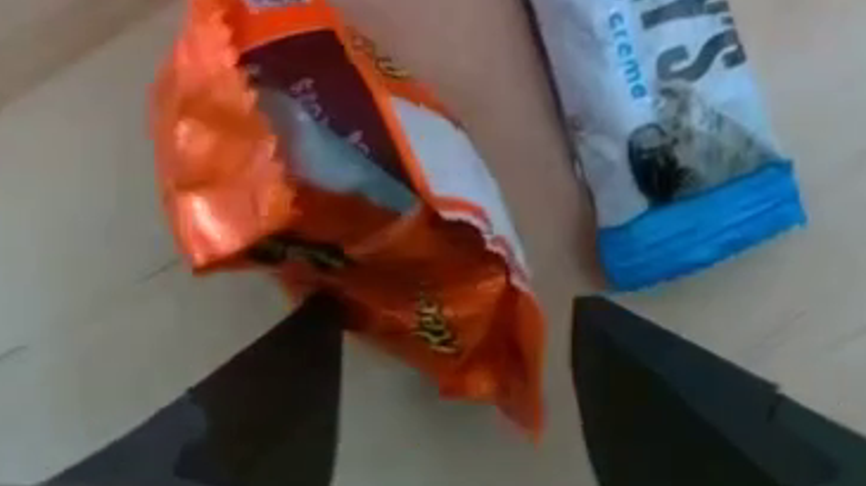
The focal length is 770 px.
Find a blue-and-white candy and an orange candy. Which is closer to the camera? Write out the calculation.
Blue-and-white candy: at (632, 22), depth ~ 11.3 cm
Orange candy: at (335, 188), depth ~ 8.8 cm
Depths: 8.8 < 11.3
Closer to the camera: orange candy
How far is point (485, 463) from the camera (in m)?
0.124
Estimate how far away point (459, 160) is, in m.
0.098
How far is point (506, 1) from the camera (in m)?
0.121
